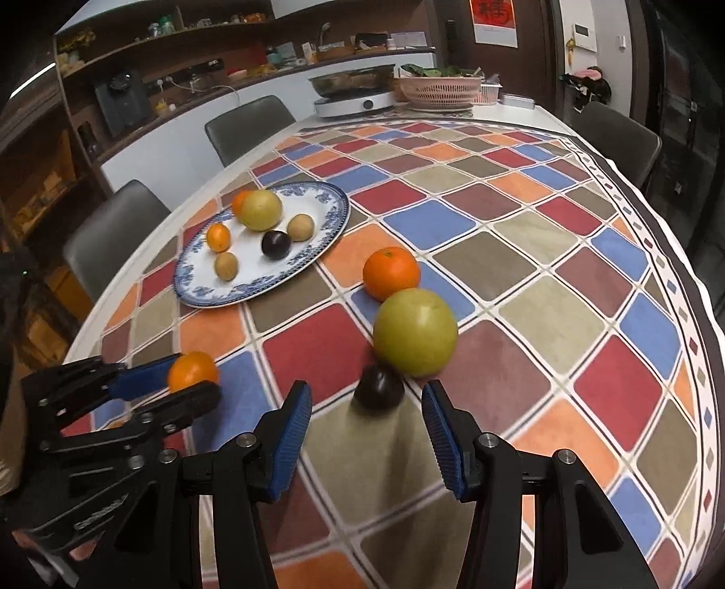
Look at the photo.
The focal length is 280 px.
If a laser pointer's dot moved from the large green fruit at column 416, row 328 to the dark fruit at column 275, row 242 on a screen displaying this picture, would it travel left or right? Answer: left
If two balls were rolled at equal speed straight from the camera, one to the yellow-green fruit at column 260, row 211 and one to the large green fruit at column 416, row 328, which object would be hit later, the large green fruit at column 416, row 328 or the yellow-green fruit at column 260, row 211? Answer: the yellow-green fruit
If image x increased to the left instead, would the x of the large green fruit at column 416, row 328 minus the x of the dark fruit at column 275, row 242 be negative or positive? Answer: negative
